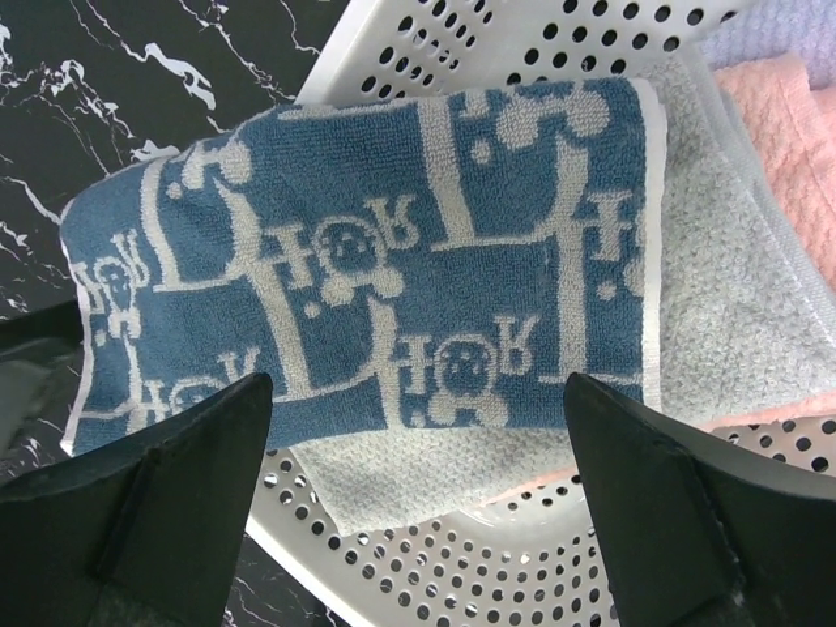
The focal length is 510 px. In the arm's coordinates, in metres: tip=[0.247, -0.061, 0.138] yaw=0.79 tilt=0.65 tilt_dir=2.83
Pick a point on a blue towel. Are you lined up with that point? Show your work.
Blue towel: at (419, 260)
Going straight down, the gripper lands at: (464, 330)
Offset right in the picture ≈ -0.015 m
Offset up in the picture ≈ 0.028 m
Picture right, in the arm's axes = (cos(yaw), sin(yaw)) = (cos(0.79), sin(0.79)) = (0.704, 0.710)
Picture up, in the arm's axes = (-sin(yaw), cos(yaw)) = (-0.710, 0.704)
Move = offset right × picture right + offset up × picture up = -0.015 × (0.704, 0.710) + 0.028 × (-0.710, 0.704) = (-0.030, 0.009) m
Target = tip + move = (0.247, -0.061) + (-0.030, 0.009) = (0.217, -0.052) m
Length of the move = √((-0.030)² + 0.009²) = 0.031 m
Lined up (within 0.02 m)? 0.031 ≥ 0.02, so no
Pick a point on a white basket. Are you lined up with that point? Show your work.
White basket: at (517, 561)
Going straight down, the gripper lands at: (464, 330)
Offset right in the picture ≈ 0.018 m
Offset up in the picture ≈ -0.157 m
Picture right, in the arm's axes = (cos(yaw), sin(yaw)) = (cos(0.79), sin(0.79)) = (0.704, 0.710)
Picture up, in the arm's axes = (-sin(yaw), cos(yaw)) = (-0.710, 0.704)
Move = offset right × picture right + offset up × picture up = 0.018 × (0.704, 0.710) + (-0.157) × (-0.710, 0.704) = (0.124, -0.098) m
Target = tip + move = (0.247, -0.061) + (0.124, -0.098) = (0.371, -0.159) m
Length of the move = √(0.124² + (-0.098)²) = 0.158 m
Lined up (within 0.02 m)? 0.158 ≥ 0.02, so no
